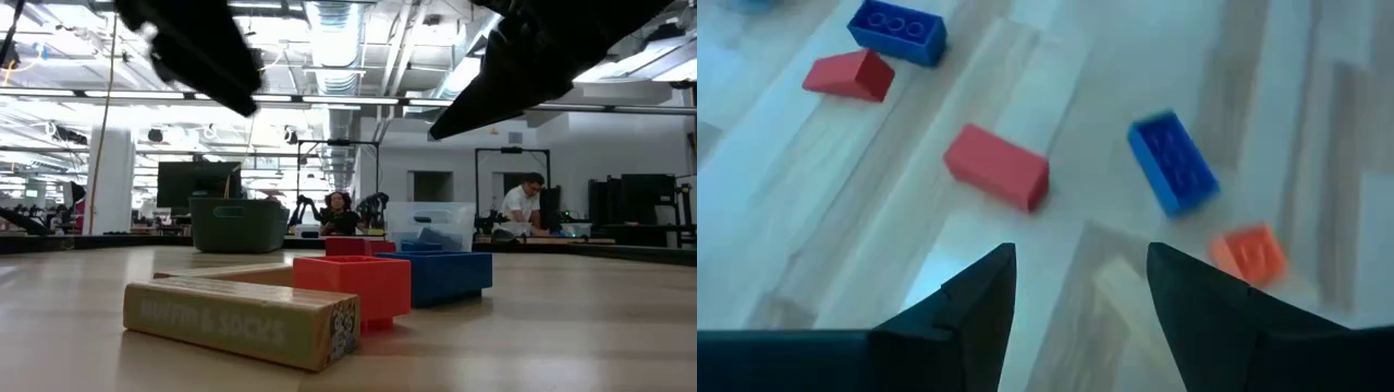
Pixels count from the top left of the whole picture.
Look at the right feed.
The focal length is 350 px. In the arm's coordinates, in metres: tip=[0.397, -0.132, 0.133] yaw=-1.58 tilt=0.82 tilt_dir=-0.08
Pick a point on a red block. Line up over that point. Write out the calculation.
Red block: pixel (995, 164)
Going straight down, the gripper lands at: (1051, 319)
Gap right in the image: about -0.038 m
Gap up in the image: about 0.086 m
Image right, in the arm's axes = (cos(yaw), sin(yaw)) = (cos(-1.58), sin(-1.58)) = (-0.009, -1.000)
Image up, in the arm's axes = (-sin(yaw), cos(yaw)) = (1.000, -0.009)
Move = gap right * image right + gap up * image up = -0.038 * (-0.009, -1.000) + 0.086 * (1.000, -0.009) = (0.086, 0.037) m
New position = tip + move = (0.397, -0.132) + (0.086, 0.037) = (0.483, -0.095) m
Distance to move = sqrt(0.086^2 + 0.037^2) = 0.094 m
Lined up before the move (within 0.02 m)? 0.094 >= 0.02, so no
